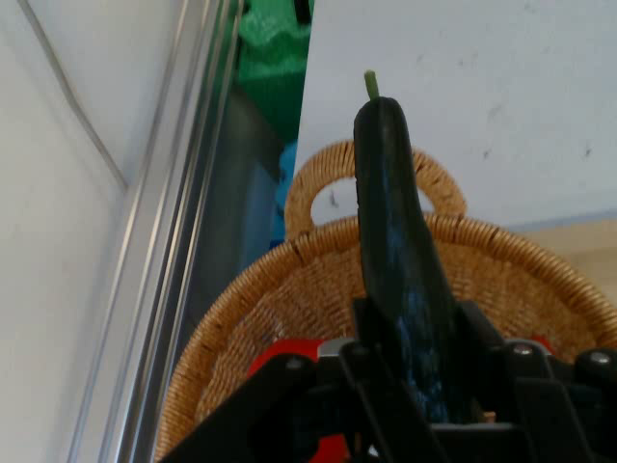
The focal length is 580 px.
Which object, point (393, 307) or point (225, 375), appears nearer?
point (393, 307)

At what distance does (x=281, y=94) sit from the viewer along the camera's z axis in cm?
73.4

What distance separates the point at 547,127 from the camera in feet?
1.44

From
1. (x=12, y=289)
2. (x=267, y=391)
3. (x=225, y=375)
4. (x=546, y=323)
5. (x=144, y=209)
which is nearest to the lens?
(x=267, y=391)

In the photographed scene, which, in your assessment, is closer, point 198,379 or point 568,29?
point 198,379

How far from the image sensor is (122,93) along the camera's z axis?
1.984 ft

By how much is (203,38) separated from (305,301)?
15.87 inches

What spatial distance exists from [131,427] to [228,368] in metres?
0.15

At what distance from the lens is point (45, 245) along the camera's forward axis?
49.3cm

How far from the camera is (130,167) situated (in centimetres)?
60.5

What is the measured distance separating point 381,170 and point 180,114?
1.550 ft

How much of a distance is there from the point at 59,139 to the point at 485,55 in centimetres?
37.5

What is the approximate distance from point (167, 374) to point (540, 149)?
360mm

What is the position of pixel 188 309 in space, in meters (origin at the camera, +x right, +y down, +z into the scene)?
(-0.117, 0.076, 0.568)

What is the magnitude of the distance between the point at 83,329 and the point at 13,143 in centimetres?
17.0

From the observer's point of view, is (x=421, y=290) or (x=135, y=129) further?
(x=135, y=129)

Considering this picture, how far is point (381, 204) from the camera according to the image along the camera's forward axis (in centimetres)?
18.7

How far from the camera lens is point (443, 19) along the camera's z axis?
0.53m

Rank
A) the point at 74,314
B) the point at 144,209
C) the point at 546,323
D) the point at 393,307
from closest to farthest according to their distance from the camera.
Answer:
the point at 393,307 < the point at 546,323 < the point at 74,314 < the point at 144,209

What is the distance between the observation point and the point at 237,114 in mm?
735

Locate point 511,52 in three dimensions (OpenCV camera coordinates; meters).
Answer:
(0.166, -0.146, 0.483)

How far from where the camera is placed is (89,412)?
1.612 feet

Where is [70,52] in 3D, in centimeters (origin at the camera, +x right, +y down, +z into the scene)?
(-21.9, -16.4, 54.2)
